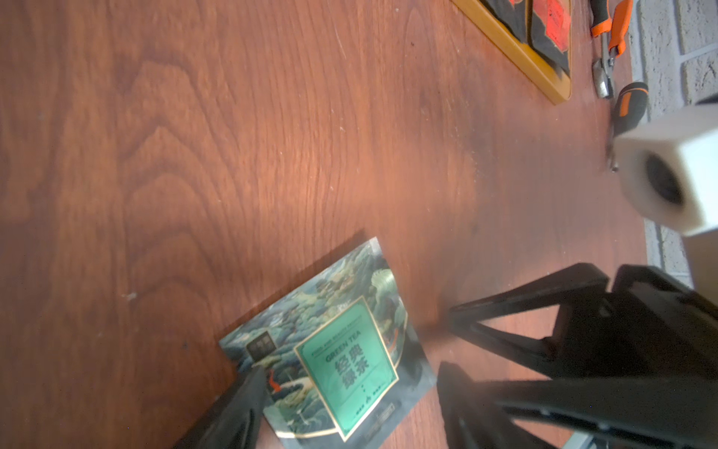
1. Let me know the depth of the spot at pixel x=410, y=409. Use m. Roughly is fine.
around 0.14 m
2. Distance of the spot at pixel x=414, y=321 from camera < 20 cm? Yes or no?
yes
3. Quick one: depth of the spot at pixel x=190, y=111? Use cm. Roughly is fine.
around 10 cm
